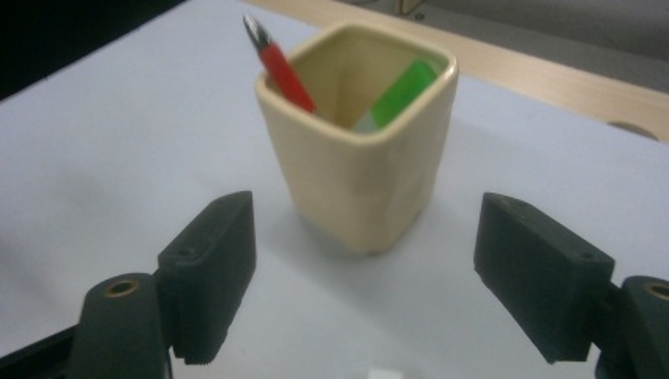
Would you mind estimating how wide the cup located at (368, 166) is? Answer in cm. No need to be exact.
Roughly 10 cm

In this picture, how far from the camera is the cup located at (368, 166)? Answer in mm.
Roughly 151 mm

